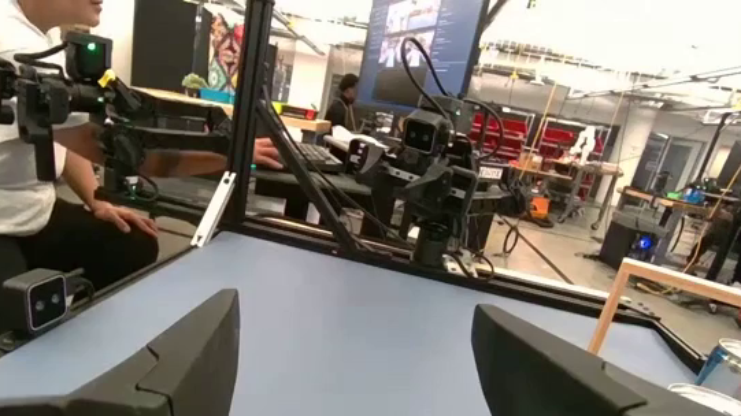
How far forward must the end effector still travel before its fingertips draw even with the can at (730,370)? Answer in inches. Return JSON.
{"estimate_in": 6.1}
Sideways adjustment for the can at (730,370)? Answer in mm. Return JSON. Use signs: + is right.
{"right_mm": 260}
